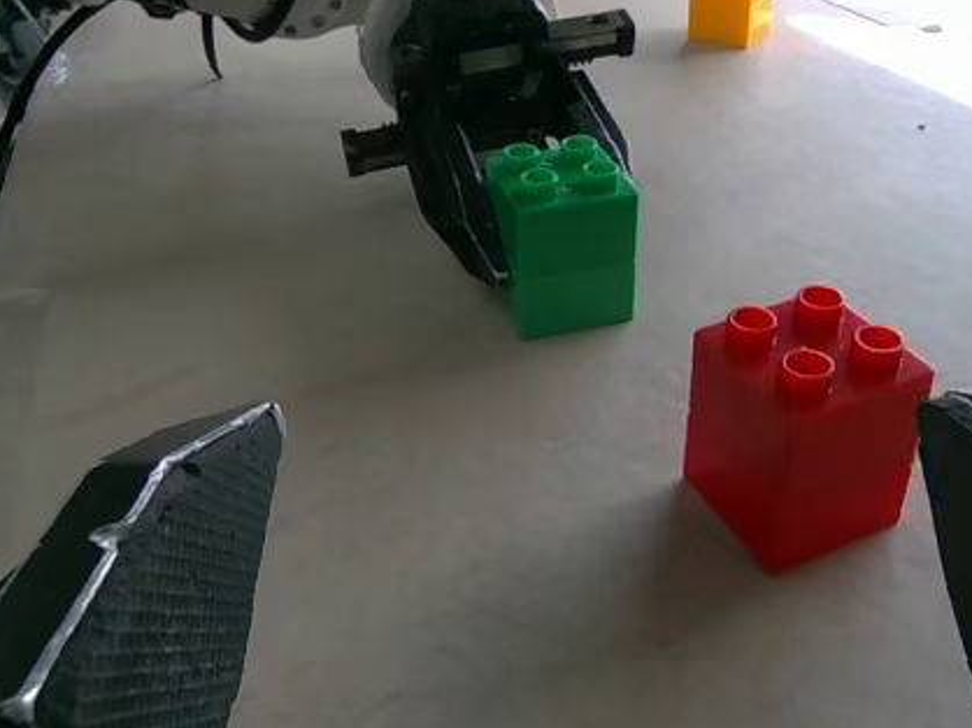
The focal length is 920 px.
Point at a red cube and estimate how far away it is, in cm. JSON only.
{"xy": [805, 424], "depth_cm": 15.4}
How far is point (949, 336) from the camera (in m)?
0.225
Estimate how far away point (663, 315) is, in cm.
24.3
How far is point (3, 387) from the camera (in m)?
0.231
